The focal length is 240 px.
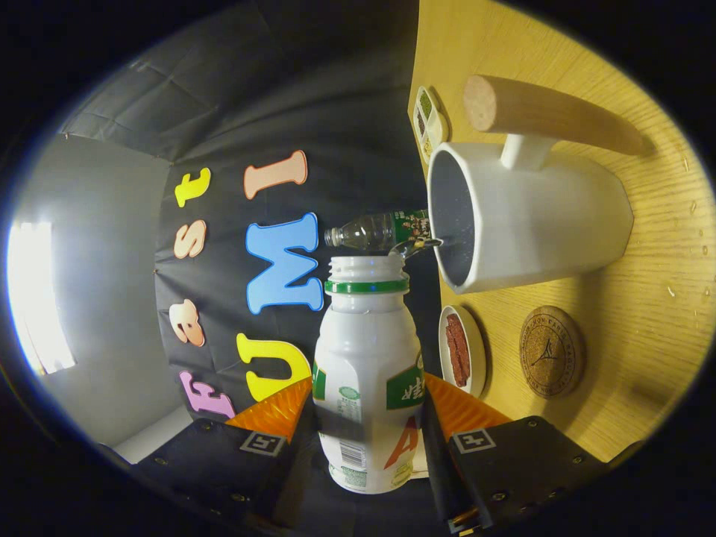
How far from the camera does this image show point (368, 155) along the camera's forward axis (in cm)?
74.4

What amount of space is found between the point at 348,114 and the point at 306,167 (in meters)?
0.29

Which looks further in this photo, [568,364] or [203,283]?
[203,283]

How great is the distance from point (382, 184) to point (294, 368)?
2.473ft

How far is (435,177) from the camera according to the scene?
12.5 cm

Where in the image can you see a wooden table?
(641, 313)

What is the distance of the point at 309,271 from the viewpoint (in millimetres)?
762

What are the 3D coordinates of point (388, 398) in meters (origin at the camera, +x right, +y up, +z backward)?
(0.012, -0.065, -0.092)

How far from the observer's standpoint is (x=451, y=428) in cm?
7.2

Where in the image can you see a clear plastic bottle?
[377, 231]

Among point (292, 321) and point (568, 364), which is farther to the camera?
point (292, 321)

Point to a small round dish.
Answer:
(462, 351)

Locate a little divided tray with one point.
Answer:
(429, 122)

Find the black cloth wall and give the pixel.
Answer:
(305, 89)

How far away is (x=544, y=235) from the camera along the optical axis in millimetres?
75

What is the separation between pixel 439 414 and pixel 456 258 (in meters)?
0.09

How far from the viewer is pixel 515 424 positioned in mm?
58

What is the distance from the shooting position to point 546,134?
1.75 inches

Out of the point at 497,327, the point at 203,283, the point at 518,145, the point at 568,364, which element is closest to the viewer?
the point at 518,145

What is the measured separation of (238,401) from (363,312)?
104.6 centimetres

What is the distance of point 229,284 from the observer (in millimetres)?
809

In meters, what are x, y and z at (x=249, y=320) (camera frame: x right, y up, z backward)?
(-0.386, -0.205, -0.788)
